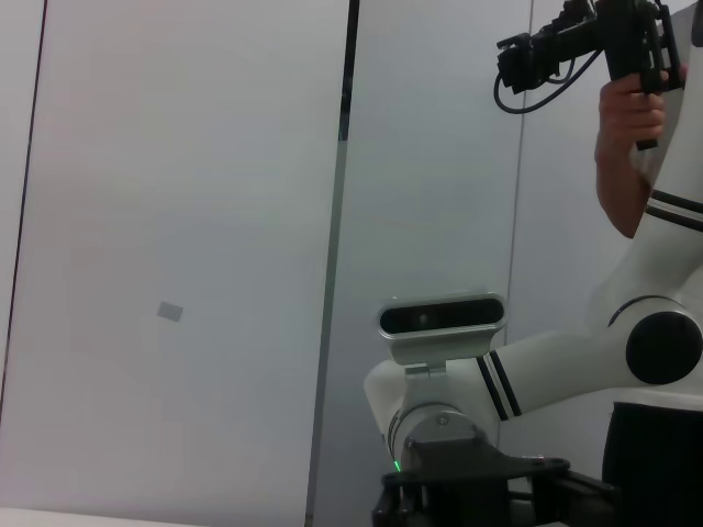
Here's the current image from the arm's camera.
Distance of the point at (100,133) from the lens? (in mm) That's 873 mm.
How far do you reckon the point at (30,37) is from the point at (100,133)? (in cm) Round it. Somewhere around 14 cm.
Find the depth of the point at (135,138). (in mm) It's about 881 mm away.
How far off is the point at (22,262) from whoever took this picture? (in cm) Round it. It's 84 cm away.
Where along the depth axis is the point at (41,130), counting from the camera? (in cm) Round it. Maybe 86 cm.
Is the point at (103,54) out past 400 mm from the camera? yes
